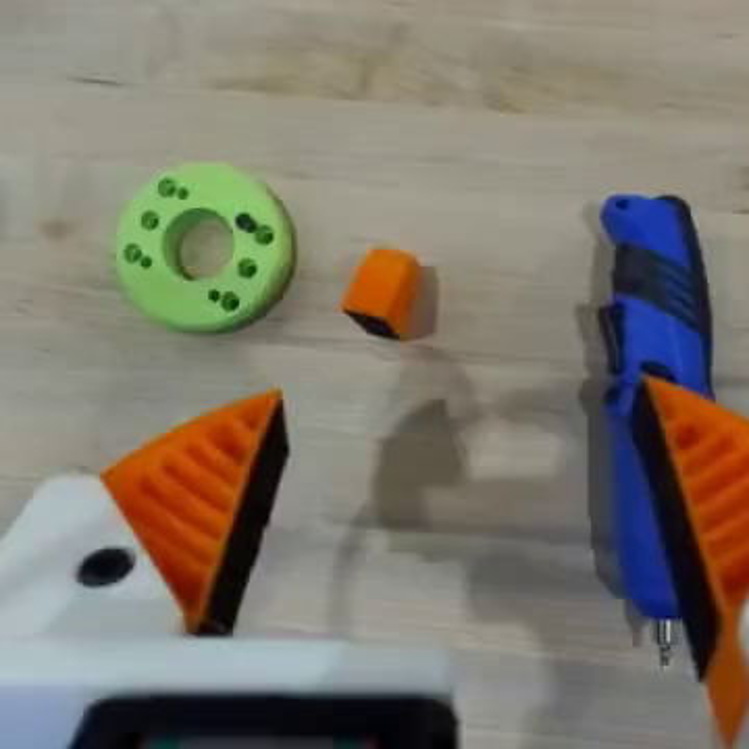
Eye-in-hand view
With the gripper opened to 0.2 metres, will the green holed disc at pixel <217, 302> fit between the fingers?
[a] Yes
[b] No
[a] Yes
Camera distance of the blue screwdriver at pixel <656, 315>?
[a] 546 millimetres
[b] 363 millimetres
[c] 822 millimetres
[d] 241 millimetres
[b] 363 millimetres
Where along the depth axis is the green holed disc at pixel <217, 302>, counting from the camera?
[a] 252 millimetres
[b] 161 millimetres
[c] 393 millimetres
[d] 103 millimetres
[c] 393 millimetres
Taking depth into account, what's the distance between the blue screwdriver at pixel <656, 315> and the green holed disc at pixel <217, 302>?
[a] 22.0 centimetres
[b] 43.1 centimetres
[a] 22.0 centimetres
